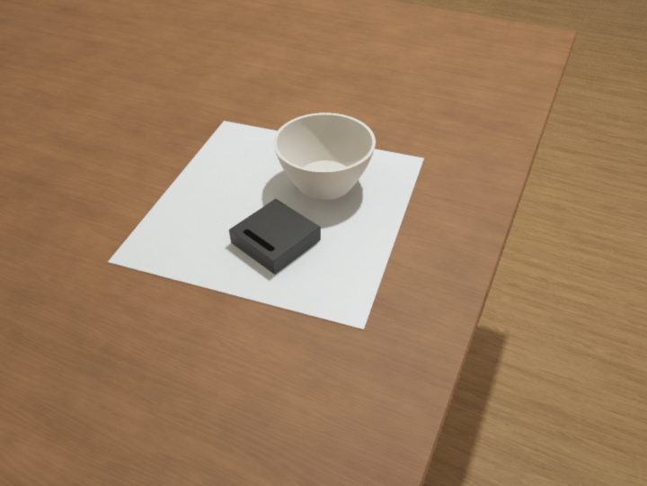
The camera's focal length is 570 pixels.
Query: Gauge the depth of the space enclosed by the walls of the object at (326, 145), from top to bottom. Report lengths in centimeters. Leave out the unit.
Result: 5
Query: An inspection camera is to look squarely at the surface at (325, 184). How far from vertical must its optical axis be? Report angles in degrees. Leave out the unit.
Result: 70
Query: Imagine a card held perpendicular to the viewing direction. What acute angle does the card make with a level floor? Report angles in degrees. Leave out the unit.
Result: 45
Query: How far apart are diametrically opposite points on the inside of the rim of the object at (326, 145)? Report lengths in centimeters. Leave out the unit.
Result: 10
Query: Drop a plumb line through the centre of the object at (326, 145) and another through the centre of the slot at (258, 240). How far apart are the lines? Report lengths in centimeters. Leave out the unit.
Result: 13
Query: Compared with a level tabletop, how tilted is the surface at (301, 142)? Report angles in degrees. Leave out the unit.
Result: 67
